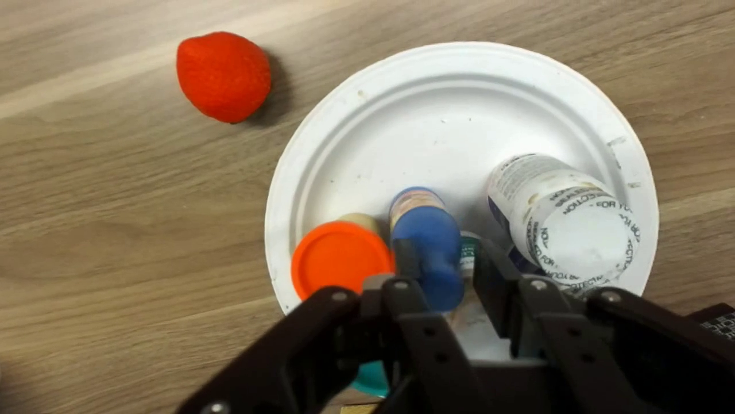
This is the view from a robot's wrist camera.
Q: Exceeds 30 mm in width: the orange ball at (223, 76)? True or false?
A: true
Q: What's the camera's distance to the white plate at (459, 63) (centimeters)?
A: 21.0 cm
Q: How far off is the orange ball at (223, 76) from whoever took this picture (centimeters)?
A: 19.8 cm
